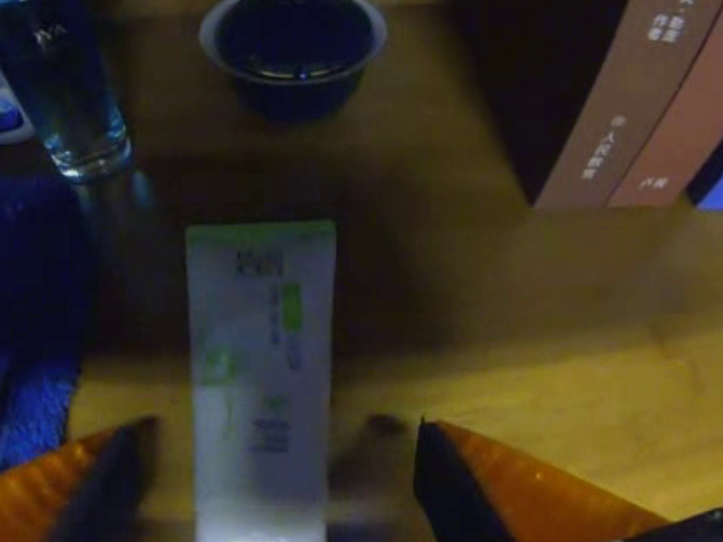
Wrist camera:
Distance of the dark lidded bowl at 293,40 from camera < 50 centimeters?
yes
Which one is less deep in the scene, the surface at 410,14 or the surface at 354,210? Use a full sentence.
Between the surface at 410,14 and the surface at 354,210, the one closer to the camera is the surface at 354,210.
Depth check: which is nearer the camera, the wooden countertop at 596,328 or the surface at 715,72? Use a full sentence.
Between the wooden countertop at 596,328 and the surface at 715,72, the one more in the foreground is the surface at 715,72.
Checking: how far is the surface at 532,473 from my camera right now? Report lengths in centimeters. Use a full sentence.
From where the picture was taken, the surface at 532,473 is about 11.8 centimeters away.
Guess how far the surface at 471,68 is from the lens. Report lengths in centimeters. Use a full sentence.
From the viewpoint of this photo, the surface at 471,68 is 26.1 centimeters away.
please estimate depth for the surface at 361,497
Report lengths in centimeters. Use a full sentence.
The depth of the surface at 361,497 is 16.2 centimeters.
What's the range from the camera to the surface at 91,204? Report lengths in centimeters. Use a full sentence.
In camera coordinates, the surface at 91,204 has a depth of 21.0 centimeters.
